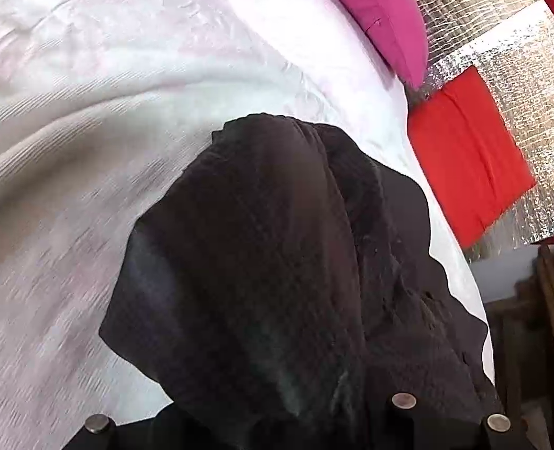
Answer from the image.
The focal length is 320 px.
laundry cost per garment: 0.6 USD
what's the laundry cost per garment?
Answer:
It's 0.6 USD per garment.
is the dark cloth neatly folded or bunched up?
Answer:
It's bunched up and rumpled.
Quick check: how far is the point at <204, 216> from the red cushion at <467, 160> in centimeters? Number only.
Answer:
82
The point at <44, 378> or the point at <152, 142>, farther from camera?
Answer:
point at <152, 142>
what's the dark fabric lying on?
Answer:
a pale, wrinkled cloth or sheet
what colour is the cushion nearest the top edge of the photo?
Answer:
bright pink / magenta
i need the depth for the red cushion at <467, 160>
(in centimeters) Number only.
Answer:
70
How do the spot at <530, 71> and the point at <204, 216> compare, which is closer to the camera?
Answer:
point at <204, 216>
